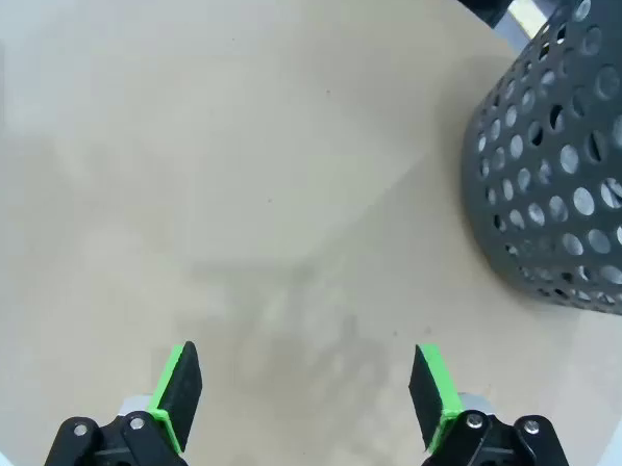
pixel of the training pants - Can't see any training pants
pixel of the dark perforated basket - (562, 164)
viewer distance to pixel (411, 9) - 0.30 meters
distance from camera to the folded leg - Not in the image
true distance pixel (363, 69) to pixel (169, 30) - 0.16 meters
